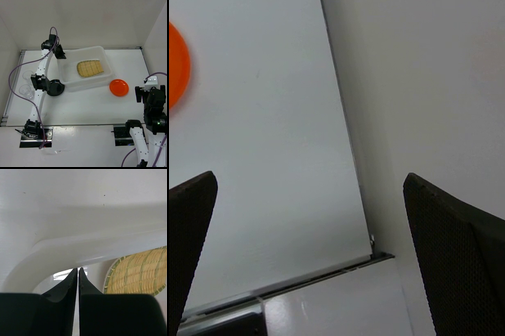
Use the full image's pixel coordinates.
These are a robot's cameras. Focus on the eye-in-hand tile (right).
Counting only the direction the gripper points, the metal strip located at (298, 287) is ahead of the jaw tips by 2.9 centimetres.
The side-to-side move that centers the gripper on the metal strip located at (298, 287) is 2.2 centimetres to the left.
